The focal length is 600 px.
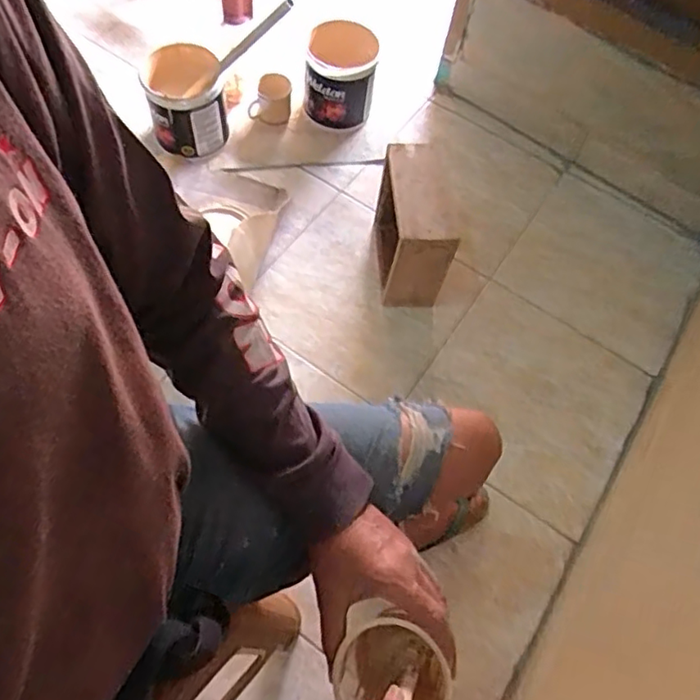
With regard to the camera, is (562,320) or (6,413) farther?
(562,320)

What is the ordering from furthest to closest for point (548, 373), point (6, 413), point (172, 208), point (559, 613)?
point (548, 373), point (559, 613), point (172, 208), point (6, 413)

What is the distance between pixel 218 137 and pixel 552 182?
0.791 m

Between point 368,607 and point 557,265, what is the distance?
1036mm

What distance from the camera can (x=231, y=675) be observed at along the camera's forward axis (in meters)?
0.920

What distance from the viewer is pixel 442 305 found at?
1.251 meters

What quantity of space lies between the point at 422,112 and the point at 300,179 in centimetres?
41.4

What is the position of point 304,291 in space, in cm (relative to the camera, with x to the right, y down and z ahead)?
(-9.5, -12.7, 126.1)

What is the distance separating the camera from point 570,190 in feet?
4.659

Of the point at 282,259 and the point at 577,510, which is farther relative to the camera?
the point at 282,259

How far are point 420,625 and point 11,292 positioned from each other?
1.250ft

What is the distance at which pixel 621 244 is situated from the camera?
135.6 centimetres

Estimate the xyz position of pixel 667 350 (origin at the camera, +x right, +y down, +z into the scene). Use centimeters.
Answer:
(65.3, 0.0, 123.9)

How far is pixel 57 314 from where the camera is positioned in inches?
9.29

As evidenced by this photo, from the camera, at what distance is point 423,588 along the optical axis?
0.466m

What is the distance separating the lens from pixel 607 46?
3.882 ft

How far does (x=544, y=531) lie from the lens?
1.066m

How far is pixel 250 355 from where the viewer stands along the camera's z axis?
45.5 centimetres

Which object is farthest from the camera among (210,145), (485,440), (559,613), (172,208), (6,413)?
(210,145)

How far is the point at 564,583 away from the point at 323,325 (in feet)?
2.113

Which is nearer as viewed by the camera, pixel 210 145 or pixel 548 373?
pixel 548 373

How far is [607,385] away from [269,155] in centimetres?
92.1

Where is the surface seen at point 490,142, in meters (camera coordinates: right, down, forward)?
(0.344, -0.508, 1.455)
